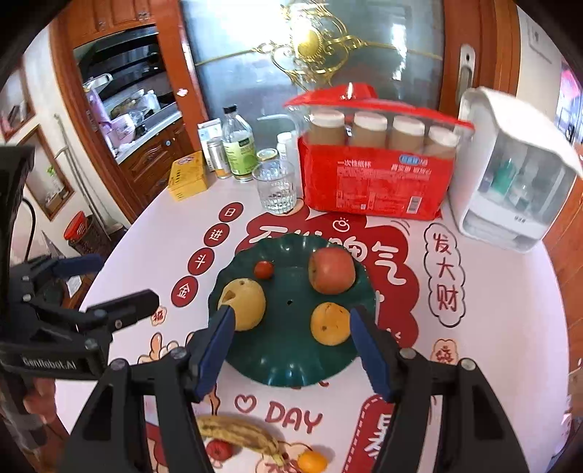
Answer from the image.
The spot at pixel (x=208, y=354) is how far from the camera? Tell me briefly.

Approximately 0.079 m.

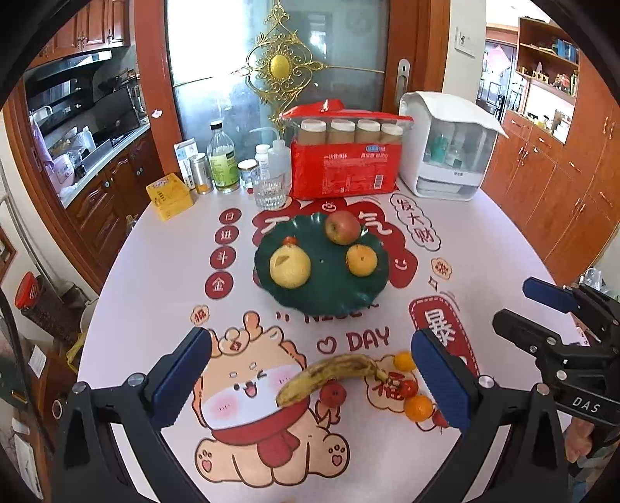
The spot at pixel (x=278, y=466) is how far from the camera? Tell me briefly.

Approximately 0.218 m.

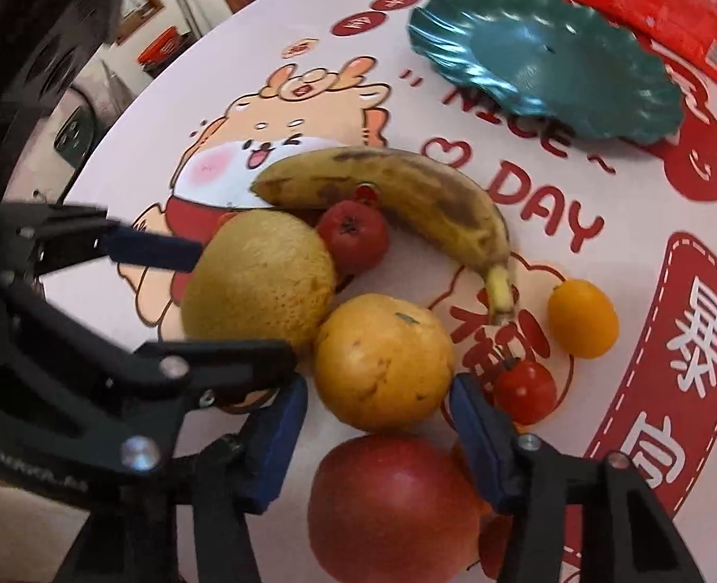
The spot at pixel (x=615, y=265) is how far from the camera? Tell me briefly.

Approximately 0.131 m.

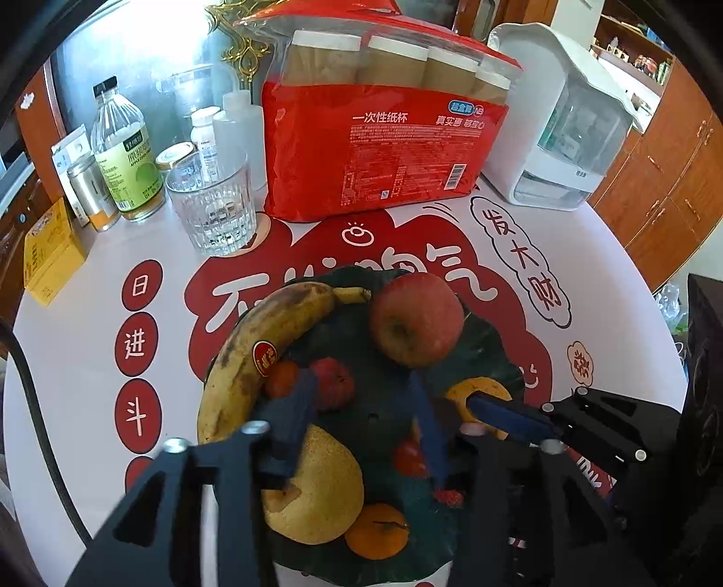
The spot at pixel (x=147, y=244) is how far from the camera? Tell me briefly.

Approximately 0.248 m.

